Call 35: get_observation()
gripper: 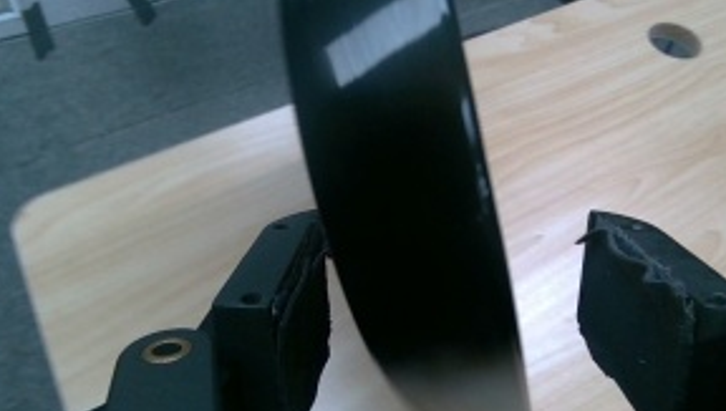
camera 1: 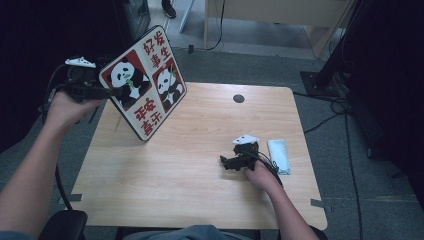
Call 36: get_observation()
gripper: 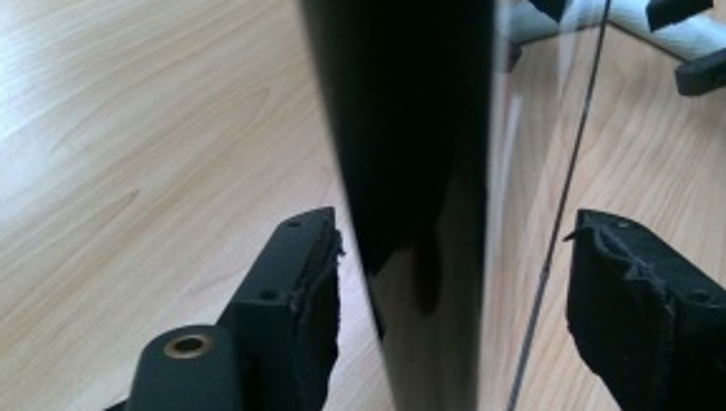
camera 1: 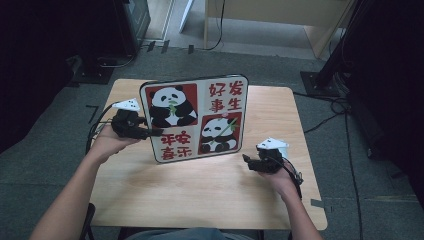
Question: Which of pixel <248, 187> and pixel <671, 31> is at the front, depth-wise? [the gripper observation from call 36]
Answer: pixel <248, 187>

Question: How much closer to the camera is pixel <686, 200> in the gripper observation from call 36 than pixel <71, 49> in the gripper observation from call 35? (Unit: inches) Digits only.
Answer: 43.3

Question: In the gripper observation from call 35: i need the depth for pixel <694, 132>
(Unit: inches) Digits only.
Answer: 16.7

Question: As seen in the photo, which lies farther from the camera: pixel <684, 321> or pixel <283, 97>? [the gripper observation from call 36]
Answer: pixel <283, 97>

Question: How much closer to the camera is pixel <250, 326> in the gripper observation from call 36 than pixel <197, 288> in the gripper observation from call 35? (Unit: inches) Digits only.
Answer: 10.5

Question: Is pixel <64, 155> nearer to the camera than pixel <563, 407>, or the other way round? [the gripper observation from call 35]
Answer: pixel <563, 407>

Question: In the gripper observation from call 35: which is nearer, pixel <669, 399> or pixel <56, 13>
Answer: pixel <669, 399>

